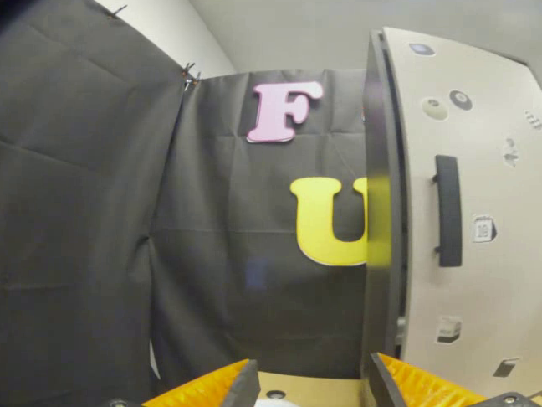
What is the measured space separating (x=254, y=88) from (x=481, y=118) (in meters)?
1.024

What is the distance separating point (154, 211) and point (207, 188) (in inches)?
9.54

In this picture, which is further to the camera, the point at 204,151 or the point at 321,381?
the point at 204,151

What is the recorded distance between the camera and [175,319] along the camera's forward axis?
87.3 centimetres

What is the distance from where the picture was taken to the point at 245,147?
1.030 meters

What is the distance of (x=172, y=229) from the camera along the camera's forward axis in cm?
95.3

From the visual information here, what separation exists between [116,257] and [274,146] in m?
0.738

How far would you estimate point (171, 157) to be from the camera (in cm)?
107.0

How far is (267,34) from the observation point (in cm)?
216.3

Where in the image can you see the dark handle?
(447, 210)

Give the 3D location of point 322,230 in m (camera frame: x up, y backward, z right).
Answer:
(-0.099, -0.842, 0.165)

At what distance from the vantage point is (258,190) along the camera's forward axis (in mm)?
951

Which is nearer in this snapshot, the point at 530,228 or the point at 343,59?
the point at 530,228

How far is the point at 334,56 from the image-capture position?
231.9 centimetres

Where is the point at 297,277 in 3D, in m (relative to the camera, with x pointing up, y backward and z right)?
(-0.269, -0.822, 0.081)

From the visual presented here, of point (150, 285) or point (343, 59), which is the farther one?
point (343, 59)

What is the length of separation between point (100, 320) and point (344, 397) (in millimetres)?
794

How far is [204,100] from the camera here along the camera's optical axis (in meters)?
1.172
